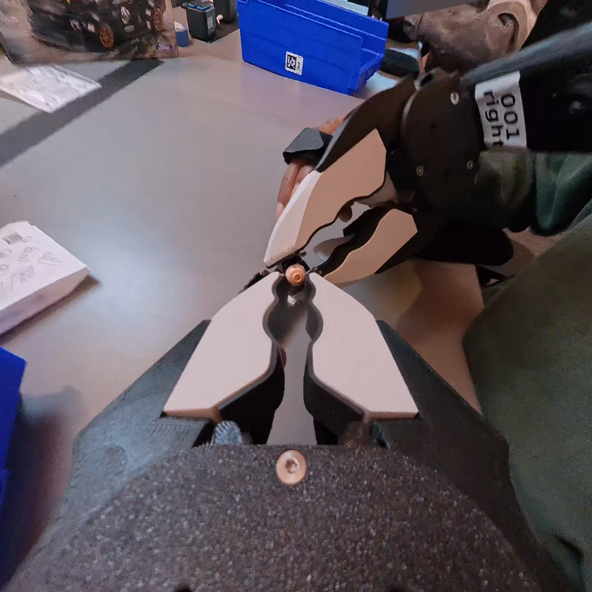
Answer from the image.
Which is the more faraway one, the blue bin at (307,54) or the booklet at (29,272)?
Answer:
The blue bin, by depth.
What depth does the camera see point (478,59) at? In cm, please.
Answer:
I'd estimate 68.5 centimetres.
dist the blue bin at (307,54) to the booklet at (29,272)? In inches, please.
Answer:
approx 24.4 inches
